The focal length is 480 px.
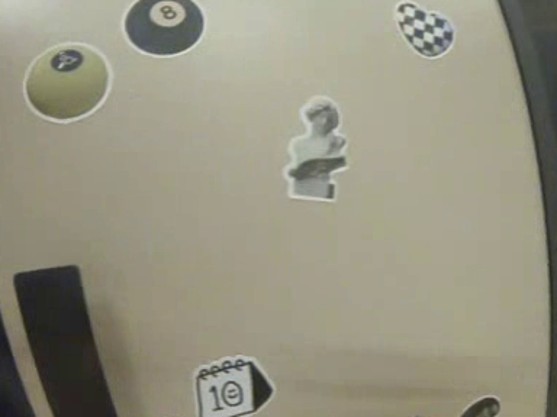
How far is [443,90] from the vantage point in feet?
0.50

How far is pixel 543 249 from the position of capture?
0.502 ft

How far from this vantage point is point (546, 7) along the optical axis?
30.8 cm

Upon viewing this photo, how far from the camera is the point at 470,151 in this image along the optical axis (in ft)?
0.50

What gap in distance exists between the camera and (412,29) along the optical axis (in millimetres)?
151

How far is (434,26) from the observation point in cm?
15.2

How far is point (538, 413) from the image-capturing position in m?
0.15
